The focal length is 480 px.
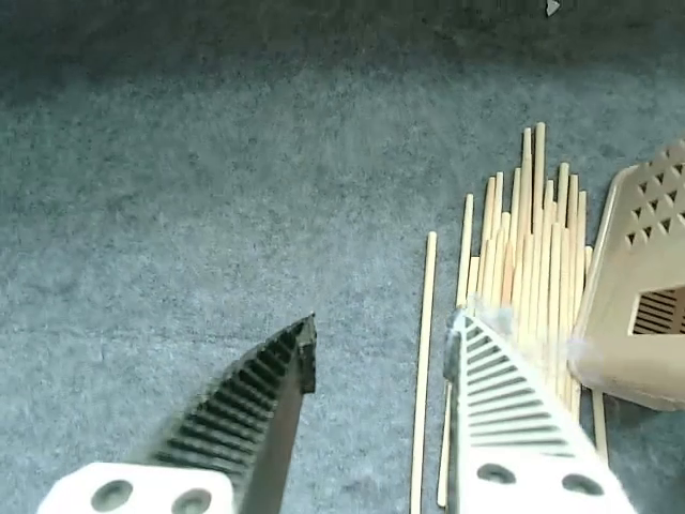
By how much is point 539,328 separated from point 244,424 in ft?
0.790

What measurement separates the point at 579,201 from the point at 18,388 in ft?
1.265

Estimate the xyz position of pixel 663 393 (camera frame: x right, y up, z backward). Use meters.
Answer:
(0.144, -0.061, -0.217)

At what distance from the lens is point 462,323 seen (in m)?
0.123

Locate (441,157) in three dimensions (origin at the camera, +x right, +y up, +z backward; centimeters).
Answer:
(6.6, 6.6, -32.0)

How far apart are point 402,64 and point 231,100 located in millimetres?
121

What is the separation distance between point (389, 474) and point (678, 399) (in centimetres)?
16.1

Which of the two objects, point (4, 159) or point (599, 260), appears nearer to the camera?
point (599, 260)

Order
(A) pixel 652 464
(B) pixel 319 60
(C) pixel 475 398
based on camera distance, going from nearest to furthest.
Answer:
(C) pixel 475 398 < (A) pixel 652 464 < (B) pixel 319 60

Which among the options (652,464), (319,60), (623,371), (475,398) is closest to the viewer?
(475,398)

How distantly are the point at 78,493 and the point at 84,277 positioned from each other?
0.960 feet

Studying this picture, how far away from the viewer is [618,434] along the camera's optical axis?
287 millimetres

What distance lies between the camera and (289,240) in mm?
321

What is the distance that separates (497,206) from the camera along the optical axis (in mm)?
307

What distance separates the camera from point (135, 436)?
1.024 ft

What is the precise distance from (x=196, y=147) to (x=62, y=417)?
0.199 metres

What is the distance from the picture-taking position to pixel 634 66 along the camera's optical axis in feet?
1.045

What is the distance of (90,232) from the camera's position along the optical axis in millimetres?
333

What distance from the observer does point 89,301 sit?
0.327 m

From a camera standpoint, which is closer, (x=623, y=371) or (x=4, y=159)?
(x=623, y=371)

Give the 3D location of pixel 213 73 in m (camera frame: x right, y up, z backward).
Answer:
(-0.091, 0.130, -0.342)

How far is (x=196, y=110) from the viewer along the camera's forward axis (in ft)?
1.114

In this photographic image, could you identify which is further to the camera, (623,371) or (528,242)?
(528,242)
